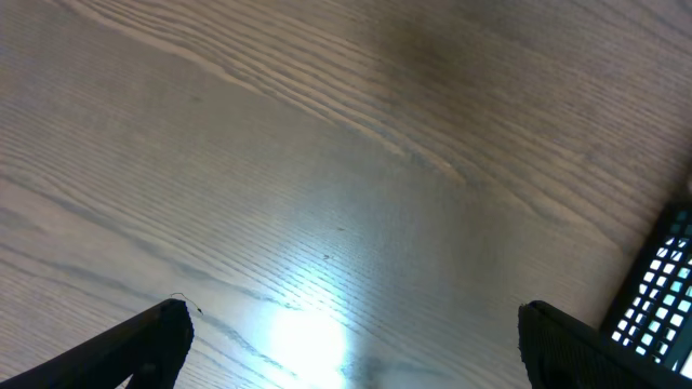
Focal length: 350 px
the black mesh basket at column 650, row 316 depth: 29.1 cm
